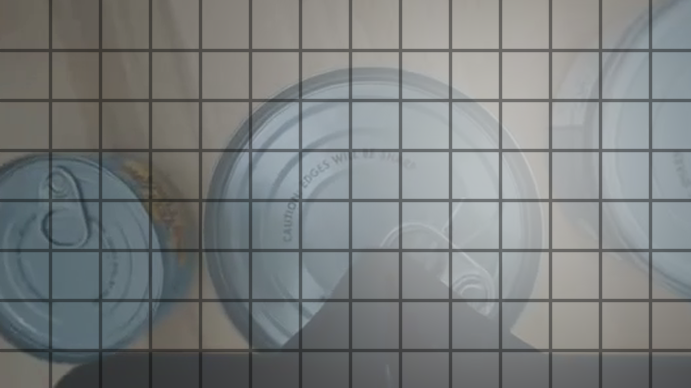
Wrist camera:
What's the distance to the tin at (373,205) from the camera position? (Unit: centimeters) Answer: 12
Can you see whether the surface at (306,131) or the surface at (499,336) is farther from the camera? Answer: surface at (306,131)
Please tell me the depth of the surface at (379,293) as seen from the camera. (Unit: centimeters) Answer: 8
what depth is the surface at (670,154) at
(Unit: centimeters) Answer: 11
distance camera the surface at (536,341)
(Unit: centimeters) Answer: 19
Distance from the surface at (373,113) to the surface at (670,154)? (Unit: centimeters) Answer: 8
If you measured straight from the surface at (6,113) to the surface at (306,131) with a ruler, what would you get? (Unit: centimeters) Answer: 17
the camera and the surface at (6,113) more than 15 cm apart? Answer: yes
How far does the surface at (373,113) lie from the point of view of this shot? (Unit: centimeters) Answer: 11
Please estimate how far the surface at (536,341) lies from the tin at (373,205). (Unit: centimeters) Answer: 12
